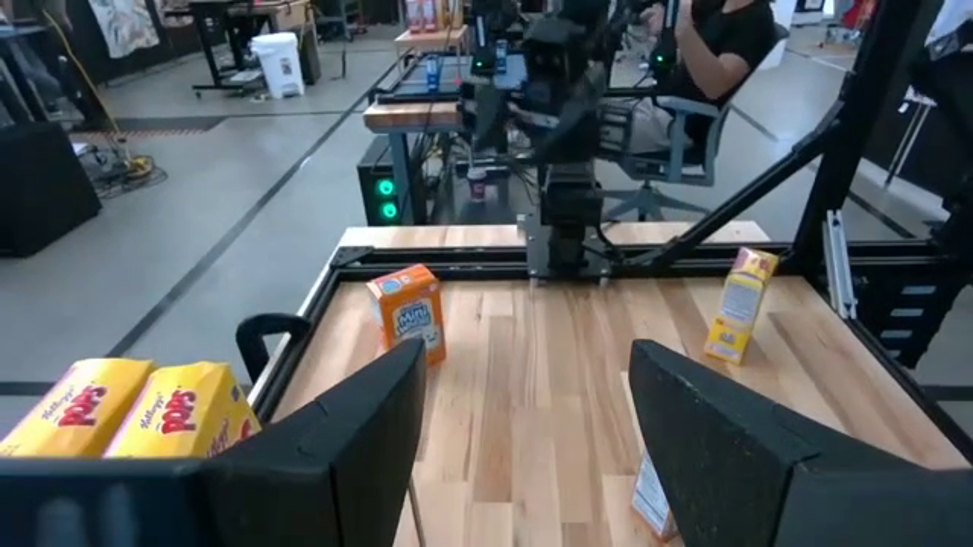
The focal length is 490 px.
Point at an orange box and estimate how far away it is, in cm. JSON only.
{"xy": [406, 301], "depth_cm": 56.8}
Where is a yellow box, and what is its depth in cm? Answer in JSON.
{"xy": [190, 417], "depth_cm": 21.6}
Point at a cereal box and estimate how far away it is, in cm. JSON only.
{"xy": [69, 426], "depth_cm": 21.4}
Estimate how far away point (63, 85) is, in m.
3.882
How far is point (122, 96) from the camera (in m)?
5.616
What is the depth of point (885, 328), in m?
0.795
